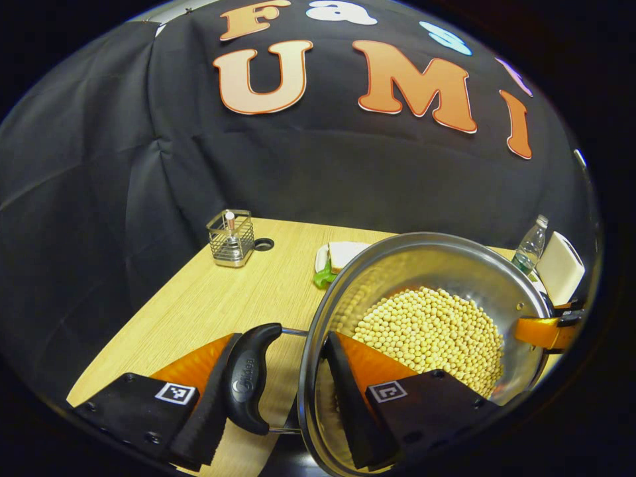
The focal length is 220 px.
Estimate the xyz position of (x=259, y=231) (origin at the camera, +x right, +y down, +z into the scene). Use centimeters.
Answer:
(-17.5, -2.4, 61.9)

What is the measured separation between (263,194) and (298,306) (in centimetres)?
45.7

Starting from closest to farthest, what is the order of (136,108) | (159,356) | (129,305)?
1. (159,356)
2. (136,108)
3. (129,305)

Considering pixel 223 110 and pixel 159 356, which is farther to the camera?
pixel 223 110

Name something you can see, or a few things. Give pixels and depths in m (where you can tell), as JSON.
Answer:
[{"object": "steel pot", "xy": [438, 265], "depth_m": 0.206}, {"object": "sandwich", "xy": [342, 255], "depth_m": 0.452}, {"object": "wire basket", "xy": [230, 238]}]

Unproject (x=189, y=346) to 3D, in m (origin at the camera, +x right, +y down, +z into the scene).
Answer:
(-0.198, 0.204, 0.255)

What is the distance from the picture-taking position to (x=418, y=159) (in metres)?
0.502

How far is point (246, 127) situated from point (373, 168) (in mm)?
391

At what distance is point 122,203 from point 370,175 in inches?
29.26

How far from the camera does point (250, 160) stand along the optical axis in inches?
23.40

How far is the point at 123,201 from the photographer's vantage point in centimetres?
42.1

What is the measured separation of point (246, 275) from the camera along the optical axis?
17.36 inches

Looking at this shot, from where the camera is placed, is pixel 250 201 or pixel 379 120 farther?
pixel 250 201

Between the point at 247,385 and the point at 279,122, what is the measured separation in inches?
24.66

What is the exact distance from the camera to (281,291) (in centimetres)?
40.5

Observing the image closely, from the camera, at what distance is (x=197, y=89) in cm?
41.4

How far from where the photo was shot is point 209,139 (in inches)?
21.59

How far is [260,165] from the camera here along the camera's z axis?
0.601 metres
